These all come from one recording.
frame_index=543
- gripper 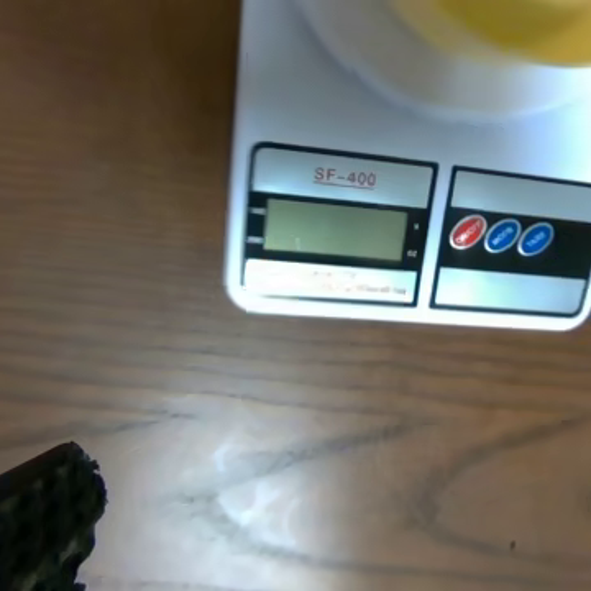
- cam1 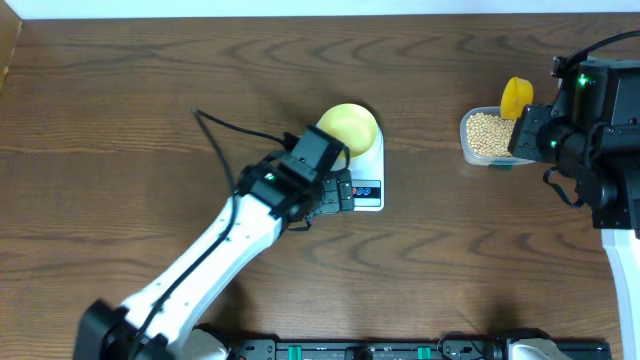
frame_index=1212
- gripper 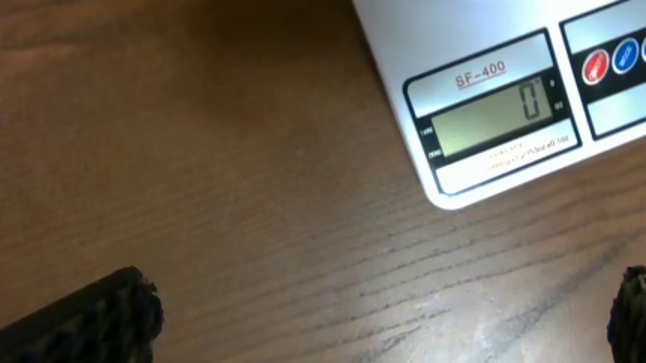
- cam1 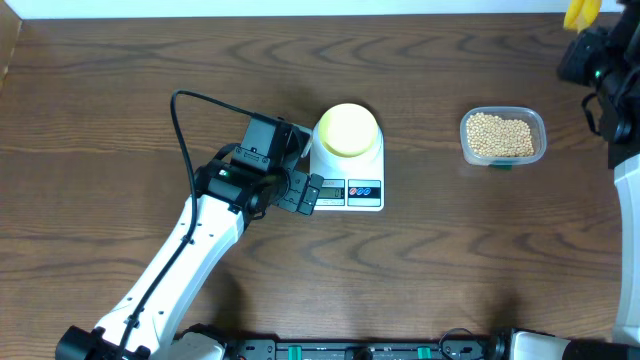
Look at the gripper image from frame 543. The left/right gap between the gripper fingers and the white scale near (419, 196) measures 1.0 inches to the right.
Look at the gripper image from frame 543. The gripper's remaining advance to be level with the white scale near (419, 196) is 4.9 inches.
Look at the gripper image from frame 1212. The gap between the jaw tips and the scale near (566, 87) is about 6.0 inches.
